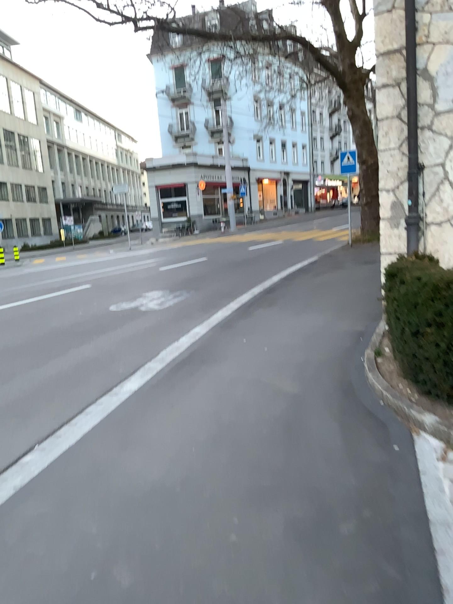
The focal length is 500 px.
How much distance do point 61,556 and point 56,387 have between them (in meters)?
2.71

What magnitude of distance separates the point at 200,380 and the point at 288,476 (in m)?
2.02

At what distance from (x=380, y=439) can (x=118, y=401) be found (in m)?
2.41

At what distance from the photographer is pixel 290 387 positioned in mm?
4285

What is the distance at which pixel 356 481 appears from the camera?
2725mm

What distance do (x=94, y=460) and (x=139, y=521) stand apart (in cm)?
90

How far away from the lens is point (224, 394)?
170 inches

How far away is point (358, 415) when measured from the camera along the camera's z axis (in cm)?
355

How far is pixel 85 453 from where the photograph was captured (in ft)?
11.6

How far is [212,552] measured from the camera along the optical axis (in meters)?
2.30

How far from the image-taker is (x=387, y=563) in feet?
6.84

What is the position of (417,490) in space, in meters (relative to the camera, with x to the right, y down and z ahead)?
(0.99, 1.01, 2.57)

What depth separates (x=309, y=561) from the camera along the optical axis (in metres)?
2.16

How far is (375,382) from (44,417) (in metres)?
2.82

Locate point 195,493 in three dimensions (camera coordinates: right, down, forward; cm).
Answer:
(-17, 112, 282)

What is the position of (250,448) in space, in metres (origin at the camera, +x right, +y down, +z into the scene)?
(0.16, 1.00, 3.27)

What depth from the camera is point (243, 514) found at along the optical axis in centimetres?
256
